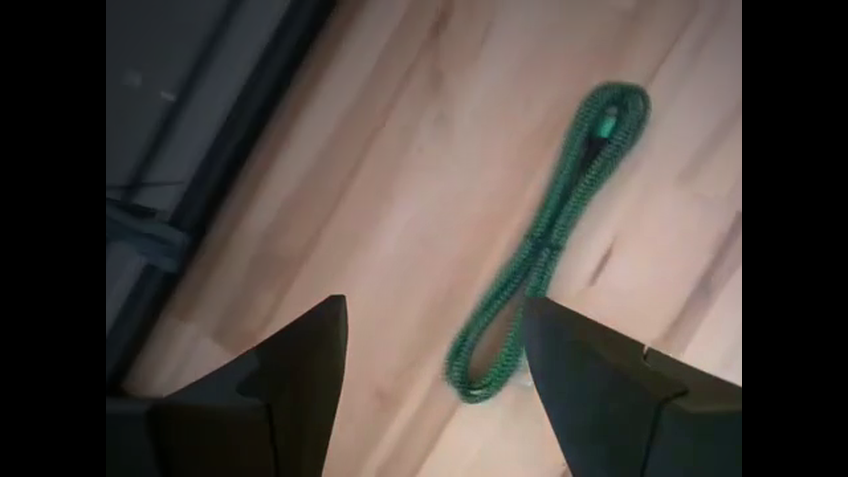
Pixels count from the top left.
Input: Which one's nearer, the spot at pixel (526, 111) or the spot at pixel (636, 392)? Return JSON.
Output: {"answer": "spot at pixel (636, 392)"}
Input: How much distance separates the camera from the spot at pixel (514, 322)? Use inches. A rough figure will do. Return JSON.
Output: {"answer_in": 8}
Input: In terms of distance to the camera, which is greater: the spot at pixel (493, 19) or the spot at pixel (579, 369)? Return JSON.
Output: {"answer": "spot at pixel (493, 19)"}
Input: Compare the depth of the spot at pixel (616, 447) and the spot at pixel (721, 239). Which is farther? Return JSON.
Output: {"answer": "spot at pixel (721, 239)"}
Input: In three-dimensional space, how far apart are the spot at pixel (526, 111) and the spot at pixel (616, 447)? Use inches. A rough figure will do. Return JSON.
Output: {"answer_in": 7}
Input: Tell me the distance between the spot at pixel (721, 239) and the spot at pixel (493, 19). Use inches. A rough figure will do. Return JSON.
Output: {"answer_in": 6}
